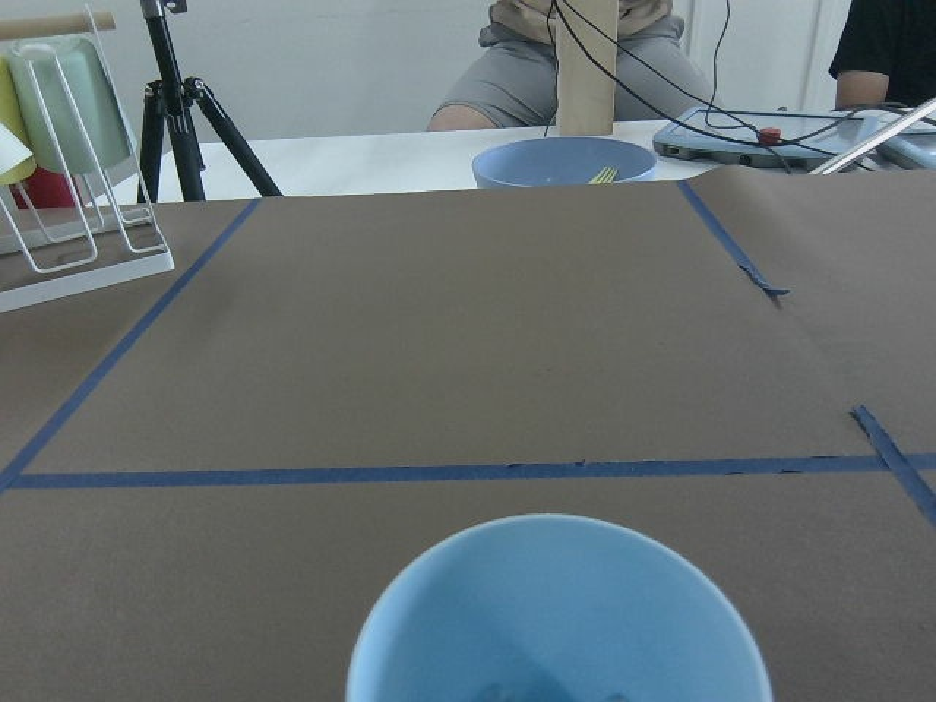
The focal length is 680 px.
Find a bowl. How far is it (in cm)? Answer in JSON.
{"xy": [550, 160], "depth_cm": 81.1}
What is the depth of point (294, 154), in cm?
118.3
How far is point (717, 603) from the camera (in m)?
0.14
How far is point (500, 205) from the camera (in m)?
0.60
